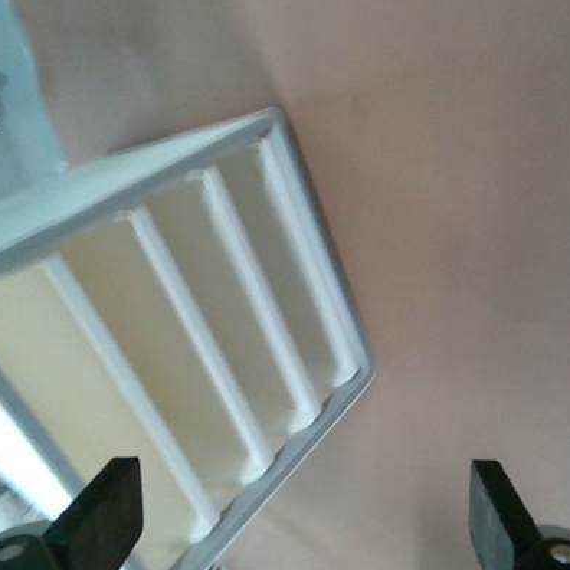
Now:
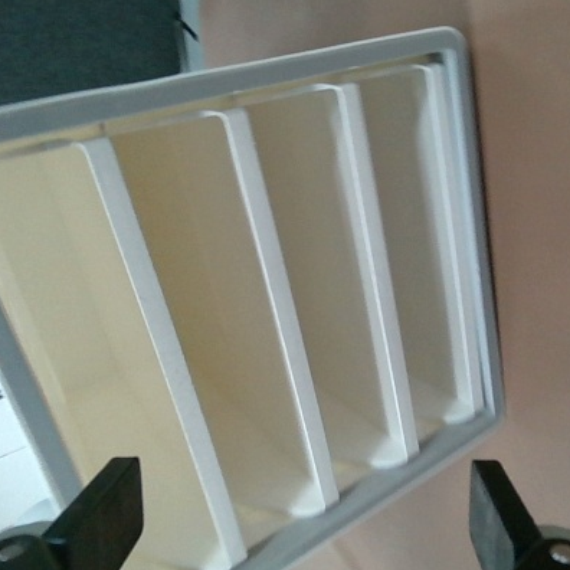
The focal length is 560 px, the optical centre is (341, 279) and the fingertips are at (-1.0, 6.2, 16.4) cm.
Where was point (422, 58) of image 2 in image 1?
[258, 134]
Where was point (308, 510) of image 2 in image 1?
[253, 475]
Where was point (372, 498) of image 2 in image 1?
[296, 456]
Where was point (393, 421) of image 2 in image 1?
[297, 396]
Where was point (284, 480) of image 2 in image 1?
[231, 461]
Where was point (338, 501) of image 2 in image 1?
[273, 463]
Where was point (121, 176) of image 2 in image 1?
[73, 275]
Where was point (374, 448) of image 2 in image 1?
[289, 420]
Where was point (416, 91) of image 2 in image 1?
[257, 159]
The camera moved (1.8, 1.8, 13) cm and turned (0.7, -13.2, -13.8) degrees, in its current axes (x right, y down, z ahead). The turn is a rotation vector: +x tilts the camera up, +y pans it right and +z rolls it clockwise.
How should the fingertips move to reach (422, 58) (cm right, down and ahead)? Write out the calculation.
Same point in image 1: (258, 134)
Lens distortion: small
Without the rotation = (258, 134) rotated by (-0.7, 13.2, 13.8) degrees = (423, 141)
Parallax in y = 141 - 58 = 83 px
Pixels from centre = 141 - 279 = -138 px
Depth = (focal length * move down - pixels from centre * move ahead) / parallax = (560 * 1.8 - (-138) * 13) / 83 = (1008 - (-1794)) / 83 = 2802 / 83 = 33.8 cm
Right of the camera = (x - centre x) * depth / focal length = (422 - 341) * 33.8 / 560 = 4.9 cm
Down from the camera = (y - centre y) * depth / focal length = (58 - 279) * 33.8 / 560 = -13.3 cm
From the fingertips = (right, down, depth) - fingertips = (4.9, -13.3, 33.8) - (-1.0, 6.2, 16.4) = (5.9, -19.5, 17.4) cm
Would closing now pinch that exact spot? no
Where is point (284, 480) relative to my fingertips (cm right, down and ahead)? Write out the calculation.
Same point in image 1: (231, 461)
Lens distortion: small
Without the rotation = (231, 461) rotated by (-0.7, 13.2, 13.8) degrees = (320, 448)
Parallax in x = 320 - 284 = 36 px
Pixels from centre = 320 - 341 = -21 px
Depth = (focal length * move right - pixels from centre * move ahead) / parallax = (560 * 1.8 - (-21) * 13) / 36 = (1008 - (-273)) / 36 = 1281 / 36 = 35.6 cm
Right of the camera = (x - centre x) * depth / focal length = (284 - 341) * 35.6 / 560 = -3.6 cm
Down from the camera = (y - centre y) * depth / focal length = (480 - 279) * 35.6 / 560 = 12.8 cm
From the fingertips = (right, down, depth) - fingertips = (-3.6, 12.8, 35.6) - (-1.0, 6.2, 16.4) = (-2.6, 6.6, 19.2) cm
Would closing now pinch that exact spot? no
